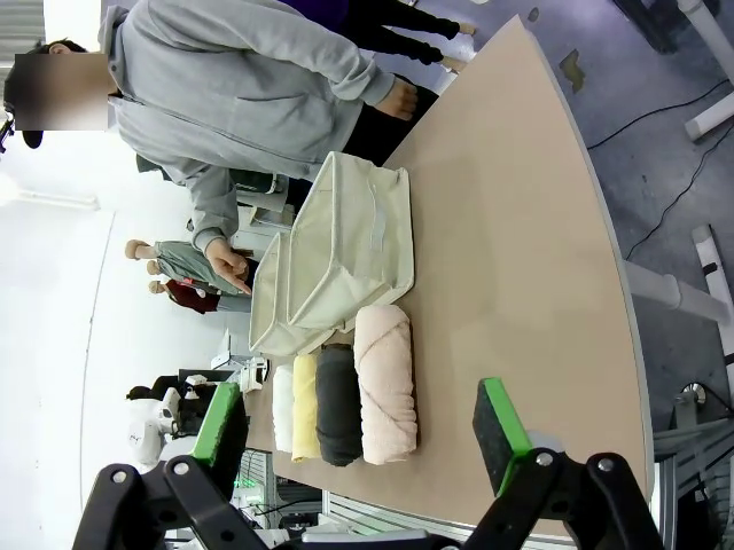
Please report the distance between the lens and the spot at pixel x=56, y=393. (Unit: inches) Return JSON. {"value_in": 142.7}
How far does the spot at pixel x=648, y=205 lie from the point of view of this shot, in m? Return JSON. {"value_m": 1.066}
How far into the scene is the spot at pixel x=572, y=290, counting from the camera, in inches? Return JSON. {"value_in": 13.7}
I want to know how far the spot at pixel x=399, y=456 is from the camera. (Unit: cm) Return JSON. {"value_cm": 50.0}
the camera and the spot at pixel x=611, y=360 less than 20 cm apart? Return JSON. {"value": false}
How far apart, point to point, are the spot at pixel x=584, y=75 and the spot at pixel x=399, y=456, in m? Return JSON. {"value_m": 1.543}
